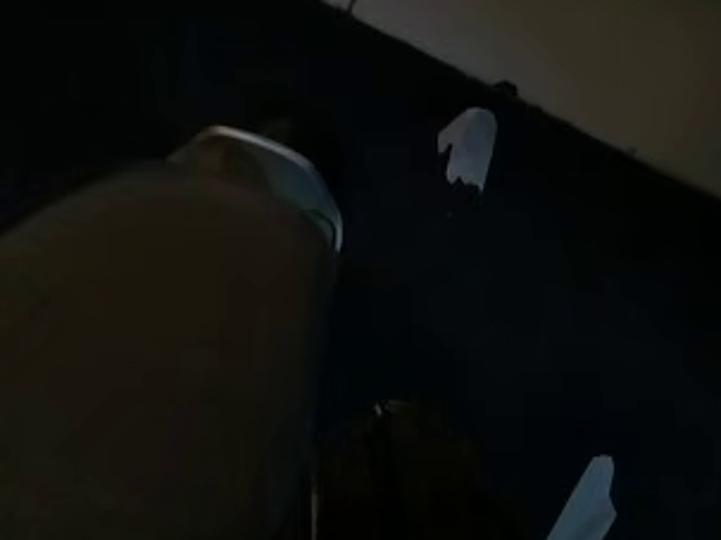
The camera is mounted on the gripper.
1. How far is the point at (486, 122) from me, looking through this camera, in millimetres?
574 millimeters
2. From the camera, how far is the point at (122, 46), in millimetres?
567 millimeters
3. depth of the point at (617, 58)
(Unit: millimetres)
567 millimeters
4. distance camera the point at (686, 186)
(Unit: millimetres)
578 millimeters
5. Any idea how far the point at (617, 58) is from the point at (660, 327), in millimetres?
161 millimeters
